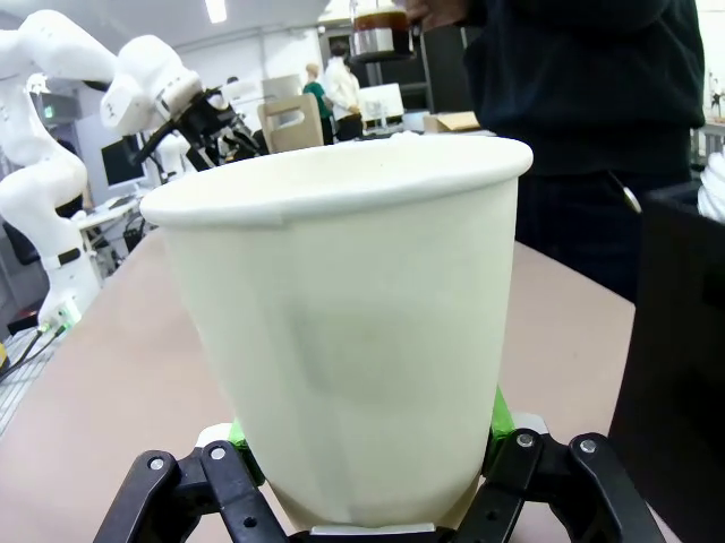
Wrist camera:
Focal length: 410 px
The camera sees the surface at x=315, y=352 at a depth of 7 centimetres.
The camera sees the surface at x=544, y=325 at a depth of 32 centimetres.
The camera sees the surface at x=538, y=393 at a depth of 25 centimetres.
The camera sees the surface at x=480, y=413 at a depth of 9 centimetres.
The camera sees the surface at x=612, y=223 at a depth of 42 centimetres.
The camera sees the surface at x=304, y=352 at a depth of 7 centimetres.
